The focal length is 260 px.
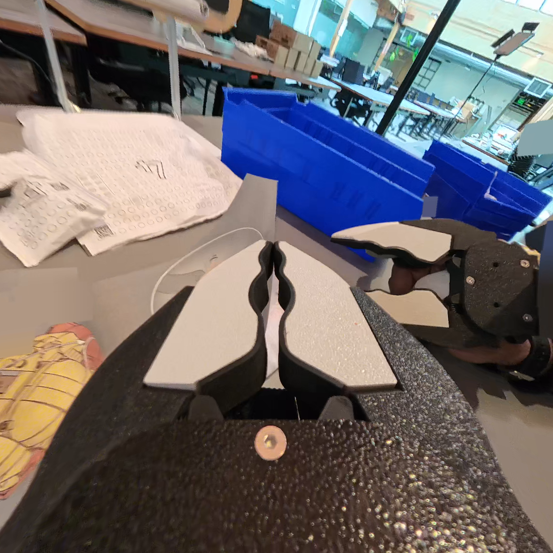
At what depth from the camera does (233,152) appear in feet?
1.180

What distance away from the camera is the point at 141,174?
0.267 m

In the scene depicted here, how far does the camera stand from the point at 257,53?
2.069m

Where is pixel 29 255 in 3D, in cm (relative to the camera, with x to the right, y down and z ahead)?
(-18.3, -1.6, 19.0)

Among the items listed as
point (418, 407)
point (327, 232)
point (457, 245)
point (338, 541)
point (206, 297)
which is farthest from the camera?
point (327, 232)

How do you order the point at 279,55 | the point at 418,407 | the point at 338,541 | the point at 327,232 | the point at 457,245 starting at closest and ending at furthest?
the point at 338,541 < the point at 418,407 < the point at 457,245 < the point at 327,232 < the point at 279,55

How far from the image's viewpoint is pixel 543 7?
4.126 meters

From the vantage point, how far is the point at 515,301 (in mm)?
186

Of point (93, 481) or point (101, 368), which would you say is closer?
point (93, 481)

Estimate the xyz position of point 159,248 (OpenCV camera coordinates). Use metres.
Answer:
(-0.109, -0.027, 0.240)

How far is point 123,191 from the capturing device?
24.7 centimetres

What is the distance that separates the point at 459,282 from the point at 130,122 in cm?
37.4

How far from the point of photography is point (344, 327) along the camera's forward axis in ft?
0.259

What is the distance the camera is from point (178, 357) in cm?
6.9

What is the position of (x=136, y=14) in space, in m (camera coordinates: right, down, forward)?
(-0.869, -1.633, 1.534)

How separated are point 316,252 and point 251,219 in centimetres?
19.1

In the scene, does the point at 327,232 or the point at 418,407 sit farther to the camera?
the point at 327,232

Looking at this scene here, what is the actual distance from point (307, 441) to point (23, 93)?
3.085 metres

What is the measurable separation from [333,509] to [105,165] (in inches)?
12.73

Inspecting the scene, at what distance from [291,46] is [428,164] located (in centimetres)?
260.9

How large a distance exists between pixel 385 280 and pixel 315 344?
28.9cm

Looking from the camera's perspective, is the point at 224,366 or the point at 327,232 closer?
the point at 224,366

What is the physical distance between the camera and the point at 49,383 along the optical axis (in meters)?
0.116
